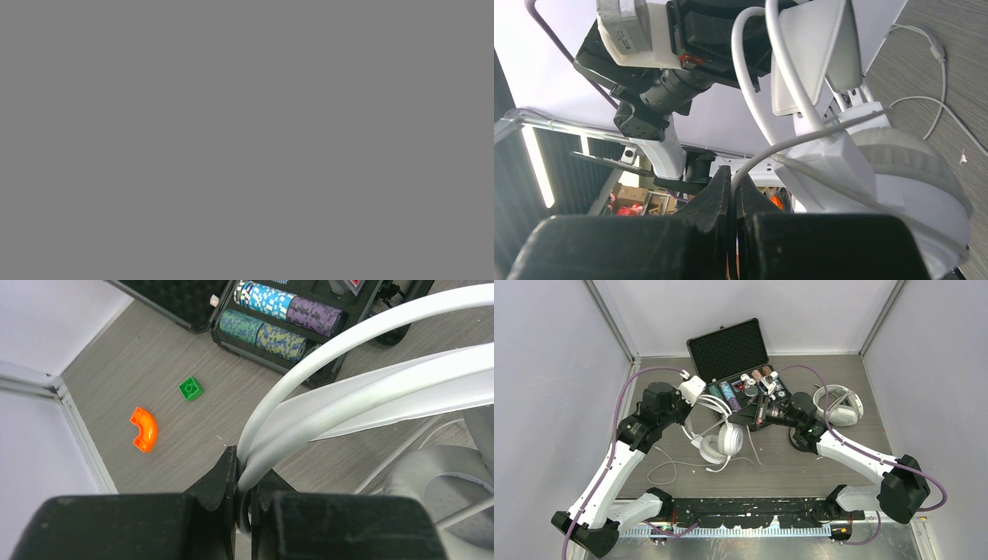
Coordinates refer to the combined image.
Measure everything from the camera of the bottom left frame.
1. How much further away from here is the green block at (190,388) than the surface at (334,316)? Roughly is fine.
12 centimeters
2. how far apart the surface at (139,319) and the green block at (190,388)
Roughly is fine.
22 centimeters
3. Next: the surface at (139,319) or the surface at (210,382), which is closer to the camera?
the surface at (210,382)
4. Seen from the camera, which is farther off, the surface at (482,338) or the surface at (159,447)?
the surface at (159,447)
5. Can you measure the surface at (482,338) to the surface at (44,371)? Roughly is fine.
83 centimeters
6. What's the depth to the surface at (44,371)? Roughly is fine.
59 centimeters
